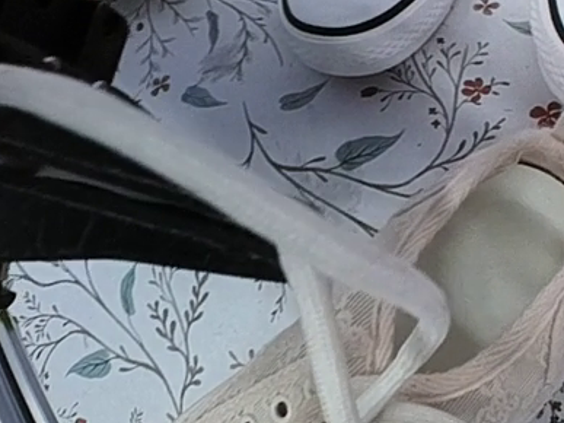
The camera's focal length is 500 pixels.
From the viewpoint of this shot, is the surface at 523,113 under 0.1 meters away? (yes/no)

No

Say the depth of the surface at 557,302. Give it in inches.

4.1 inches

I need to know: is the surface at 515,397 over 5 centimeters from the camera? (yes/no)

Yes

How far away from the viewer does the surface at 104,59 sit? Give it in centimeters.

13.2 centimeters

